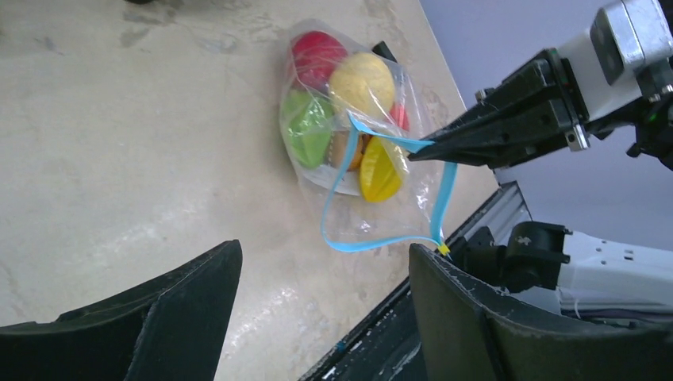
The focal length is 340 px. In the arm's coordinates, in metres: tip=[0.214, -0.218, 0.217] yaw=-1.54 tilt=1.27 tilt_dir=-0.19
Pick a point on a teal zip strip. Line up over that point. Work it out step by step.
Teal zip strip: at (412, 144)
Going straight down, the gripper lands at: (191, 284)
Offset right in the picture ≈ 0.125 m
Offset up in the picture ≈ 0.114 m
Picture right, in the arm's axes = (cos(yaw), sin(yaw)) = (cos(-1.54), sin(-1.54)) = (0.031, -1.000)
Picture up, in the arm's axes = (-sin(yaw), cos(yaw)) = (1.000, 0.031)
Move = offset right × picture right + offset up × picture up = 0.125 × (0.031, -1.000) + 0.114 × (1.000, 0.031) = (0.118, -0.121) m
New position = tip + move = (0.214, -0.218) + (0.118, -0.121) = (0.332, -0.339) m
Length of the move = √(0.118² + (-0.121)²) = 0.169 m
Lined up to begin with (within 0.02 m)? 0.169 ≥ 0.02, so no
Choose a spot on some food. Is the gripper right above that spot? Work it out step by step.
Food: at (307, 113)
Going straight down, the gripper lands at: (191, 284)
Offset right in the picture ≈ 0.068 m
Offset up in the picture ≈ 0.169 m
Picture right, in the arm's axes = (cos(yaw), sin(yaw)) = (cos(-1.54), sin(-1.54)) = (0.031, -1.000)
Picture up, in the arm's axes = (-sin(yaw), cos(yaw)) = (1.000, 0.031)
Move = offset right × picture right + offset up × picture up = 0.068 × (0.031, -1.000) + 0.169 × (1.000, 0.031) = (0.171, -0.063) m
New position = tip + move = (0.214, -0.218) + (0.171, -0.063) = (0.385, -0.281) m
Length of the move = √(0.171² + (-0.063)²) = 0.182 m
Lined up (within 0.02 m)? 0.182 ≥ 0.02, so no
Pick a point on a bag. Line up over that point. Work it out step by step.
Bag: at (382, 213)
Going straight down, the gripper lands at: (191, 284)
Offset right in the picture ≈ 0.238 m
Offset up in the picture ≈ 0.111 m
Picture right, in the arm's axes = (cos(yaw), sin(yaw)) = (cos(-1.54), sin(-1.54)) = (0.031, -1.000)
Picture up, in the arm's axes = (-sin(yaw), cos(yaw)) = (1.000, 0.031)
Move = offset right × picture right + offset up × picture up = 0.238 × (0.031, -1.000) + 0.111 × (1.000, 0.031) = (0.118, -0.235) m
New position = tip + move = (0.214, -0.218) + (0.118, -0.235) = (0.332, -0.453) m
Length of the move = √(0.118² + (-0.235)²) = 0.263 m
Lined up to begin with (within 0.02 m)? 0.263 ≥ 0.02, so no
